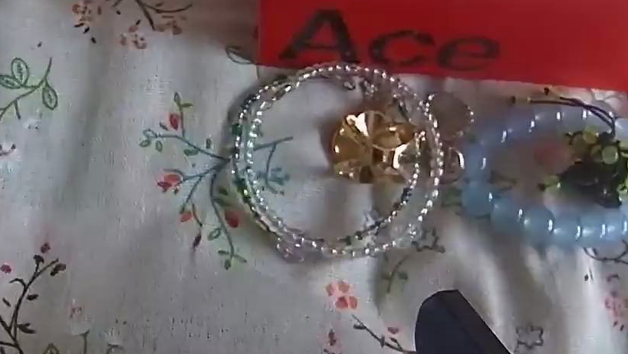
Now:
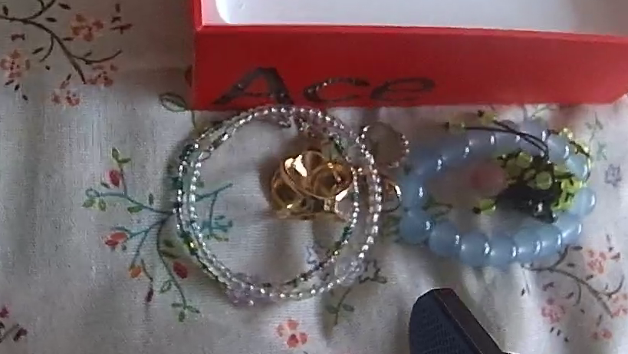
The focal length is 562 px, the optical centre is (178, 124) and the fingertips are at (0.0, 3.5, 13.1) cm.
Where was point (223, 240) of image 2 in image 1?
[278, 193]
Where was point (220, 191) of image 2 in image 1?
[279, 143]
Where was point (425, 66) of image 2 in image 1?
[488, 23]
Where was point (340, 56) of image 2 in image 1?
[402, 1]
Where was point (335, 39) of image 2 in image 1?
out of view
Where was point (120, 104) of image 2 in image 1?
[186, 51]
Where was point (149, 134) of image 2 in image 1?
[212, 82]
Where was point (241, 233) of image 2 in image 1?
[297, 188]
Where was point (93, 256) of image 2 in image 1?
[144, 195]
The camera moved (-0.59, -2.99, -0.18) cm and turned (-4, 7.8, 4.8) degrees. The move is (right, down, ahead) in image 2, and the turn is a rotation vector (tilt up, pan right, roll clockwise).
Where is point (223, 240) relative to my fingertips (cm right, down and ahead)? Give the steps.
Match in image 1: (278, 193)
Lens distortion: small
With the camera's turn undone = (278, 193) rotated by (4, -7.8, -4.8) degrees = (204, 147)
Disparity in y = 147 - 240 = -93 px
Pixels from centre = 147 - 124 = 23 px
Depth = (focal length * move down - pixels from centre * move ahead) / disparity = (562 * (-2.99) - 23 * (-0.18)) / (-93) = (-1680.38 - (-4.14)) / (-93) = -1676.24 / (-93) = 18.0 cm
Right of the camera = (x - centre x) * depth / focal length = (223 - 178) * 18.0 / 562 = 1.4 cm
Down from the camera = (y - centre y) * depth / focal length = (240 - 124) * 18.0 / 562 = 3.7 cm
From the fingertips = (right, down, depth) - fingertips = (1.4, 3.7, 18.0) - (0.0, 3.5, 13.1) = (1.4, 0.2, 4.9) cm
Between the fingers? no
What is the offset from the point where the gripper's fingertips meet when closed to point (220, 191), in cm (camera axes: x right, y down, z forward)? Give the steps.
Match in image 1: (279, 143)
Lens distortion: small
With the camera's turn undone = (279, 143) rotated by (4, -7.8, -4.8) degrees = (201, 99)
Disparity in y = 99 - 191 = -92 px
Pixels from centre = 99 - 124 = -25 px
Depth = (focal length * move down - pixels from centre * move ahead) / disparity = (562 * (-2.99) - (-25) * (-0.18)) / (-92) = (-1680.38 - 4.5) / (-92) = -1684.88 / (-92) = 18.3 cm
Right of the camera = (x - centre x) * depth / focal length = (220 - 178) * 18.3 / 562 = 1.4 cm
Down from the camera = (y - centre y) * depth / focal length = (191 - 124) * 18.3 / 562 = 2.2 cm
From the fingertips = (right, down, depth) - fingertips = (1.4, 2.2, 18.3) - (0.0, 3.5, 13.1) = (1.4, -1.3, 5.2) cm
Between the fingers? no
